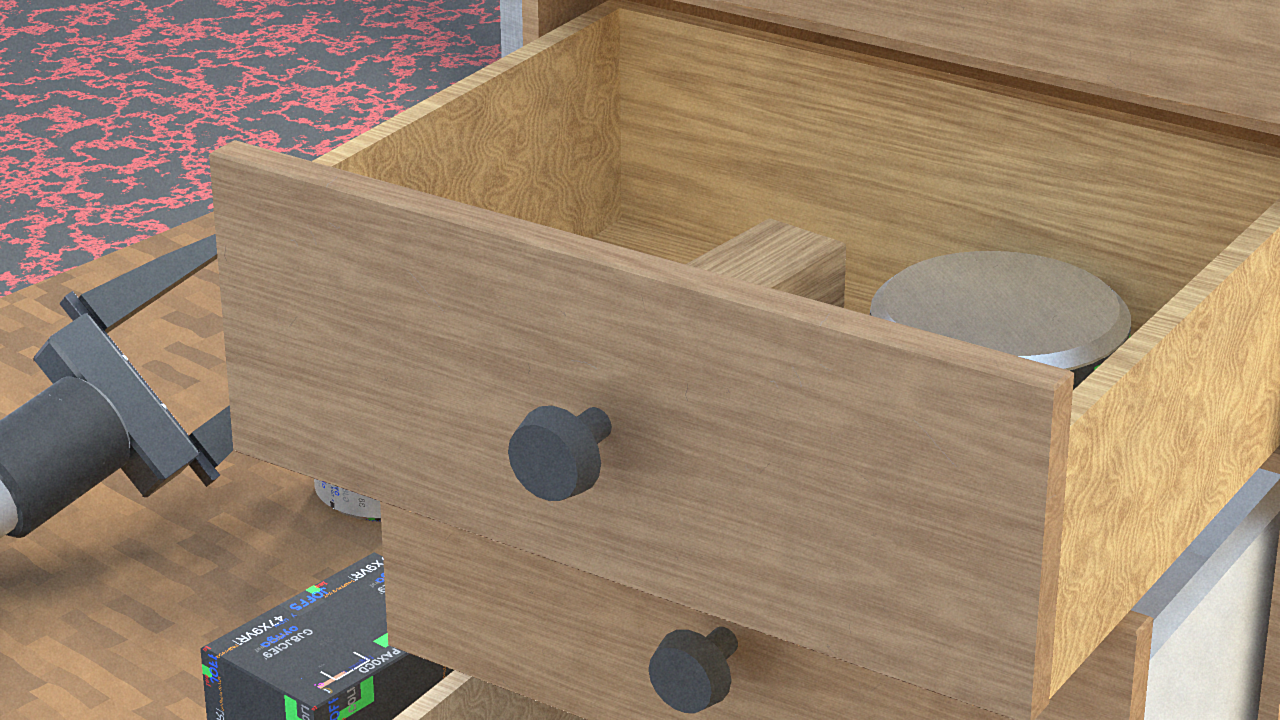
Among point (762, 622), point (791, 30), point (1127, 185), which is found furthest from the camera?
point (791, 30)

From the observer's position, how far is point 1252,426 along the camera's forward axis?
890 mm

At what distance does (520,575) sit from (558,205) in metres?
0.142

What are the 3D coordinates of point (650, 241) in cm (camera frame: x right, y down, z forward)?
(0.4, -4.4, 105.1)

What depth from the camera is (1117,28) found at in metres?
0.872

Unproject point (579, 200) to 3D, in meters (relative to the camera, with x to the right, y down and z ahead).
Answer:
(-0.022, -0.058, 1.040)

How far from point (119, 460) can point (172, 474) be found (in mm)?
30

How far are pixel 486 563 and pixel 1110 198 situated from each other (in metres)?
0.246

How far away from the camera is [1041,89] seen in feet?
3.785

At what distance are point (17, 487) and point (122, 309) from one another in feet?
0.440

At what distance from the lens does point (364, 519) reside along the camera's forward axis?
1.567 meters

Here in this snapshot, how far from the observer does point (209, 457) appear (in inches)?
61.06

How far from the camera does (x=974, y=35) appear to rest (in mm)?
901

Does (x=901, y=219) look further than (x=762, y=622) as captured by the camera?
Yes

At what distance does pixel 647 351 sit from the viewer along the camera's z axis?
2.630 feet

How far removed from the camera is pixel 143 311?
1.797 meters

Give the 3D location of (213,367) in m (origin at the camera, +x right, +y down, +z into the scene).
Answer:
(-0.260, 0.005, 1.729)

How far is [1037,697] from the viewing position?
2.555 ft

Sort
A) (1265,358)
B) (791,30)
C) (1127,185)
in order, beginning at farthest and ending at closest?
(791,30)
(1127,185)
(1265,358)

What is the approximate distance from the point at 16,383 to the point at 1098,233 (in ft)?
3.037

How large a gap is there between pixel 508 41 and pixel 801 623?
1.339m

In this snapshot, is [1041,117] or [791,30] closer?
[1041,117]
